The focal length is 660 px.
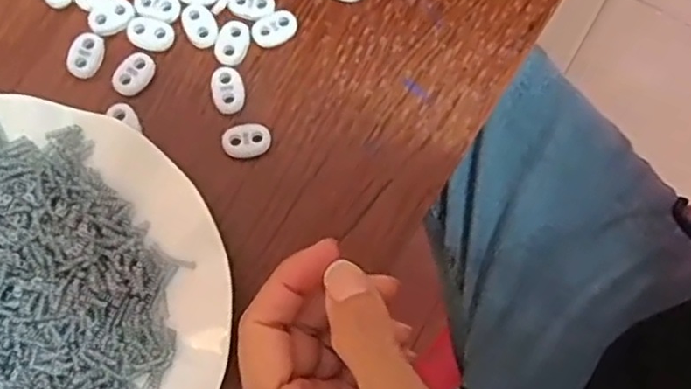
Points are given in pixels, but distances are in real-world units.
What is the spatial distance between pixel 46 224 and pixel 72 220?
0.035 ft

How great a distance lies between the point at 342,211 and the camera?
31.4 centimetres

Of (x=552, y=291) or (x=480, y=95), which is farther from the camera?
(x=552, y=291)

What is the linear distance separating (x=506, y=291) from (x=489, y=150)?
9.8 centimetres

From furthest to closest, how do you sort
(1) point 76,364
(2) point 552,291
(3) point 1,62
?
(2) point 552,291 → (3) point 1,62 → (1) point 76,364

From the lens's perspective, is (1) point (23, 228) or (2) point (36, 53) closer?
(1) point (23, 228)

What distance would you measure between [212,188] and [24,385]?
4.61 inches

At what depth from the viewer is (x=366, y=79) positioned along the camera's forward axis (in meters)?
0.330

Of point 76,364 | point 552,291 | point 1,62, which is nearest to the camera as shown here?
point 76,364

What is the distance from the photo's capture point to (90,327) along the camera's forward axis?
10.82 inches

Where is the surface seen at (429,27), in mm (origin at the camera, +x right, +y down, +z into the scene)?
(42, -83, 340)

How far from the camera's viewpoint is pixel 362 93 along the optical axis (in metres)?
0.328

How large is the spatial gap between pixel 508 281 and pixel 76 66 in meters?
0.298

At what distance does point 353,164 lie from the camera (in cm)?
32.0

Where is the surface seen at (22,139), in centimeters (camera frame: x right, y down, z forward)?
(-14.4, -2.5, 28.9)

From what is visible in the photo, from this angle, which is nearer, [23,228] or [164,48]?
[23,228]

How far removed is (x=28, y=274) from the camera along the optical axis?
275 mm

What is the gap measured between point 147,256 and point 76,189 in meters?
0.044

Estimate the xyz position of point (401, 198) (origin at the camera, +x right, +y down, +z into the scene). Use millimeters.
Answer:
(27, 2, 318)

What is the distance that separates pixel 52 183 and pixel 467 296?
289mm

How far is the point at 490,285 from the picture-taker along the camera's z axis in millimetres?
456

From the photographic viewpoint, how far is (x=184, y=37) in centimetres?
32.5

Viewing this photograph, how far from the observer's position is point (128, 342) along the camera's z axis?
0.276 meters
